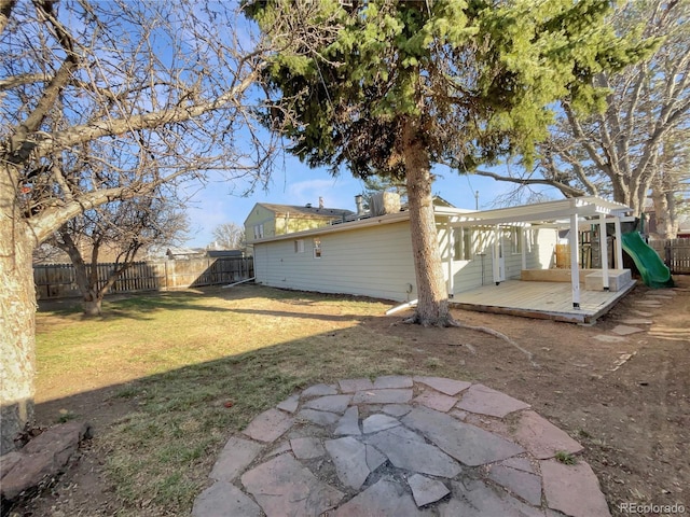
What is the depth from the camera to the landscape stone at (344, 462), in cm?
201.3
